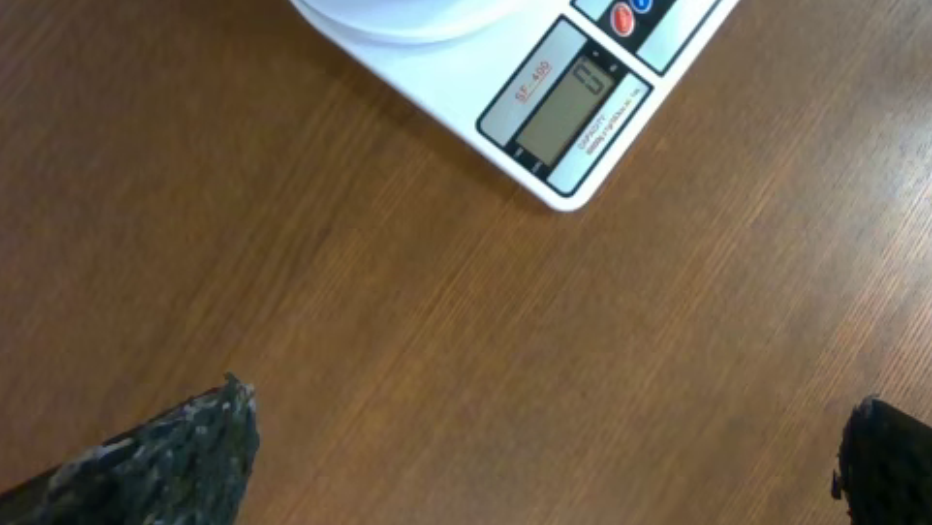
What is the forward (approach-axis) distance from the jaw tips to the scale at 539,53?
about 8.7 in

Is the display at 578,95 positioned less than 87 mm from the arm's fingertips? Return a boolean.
false

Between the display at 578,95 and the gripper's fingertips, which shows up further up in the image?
the display at 578,95

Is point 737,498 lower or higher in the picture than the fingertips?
lower

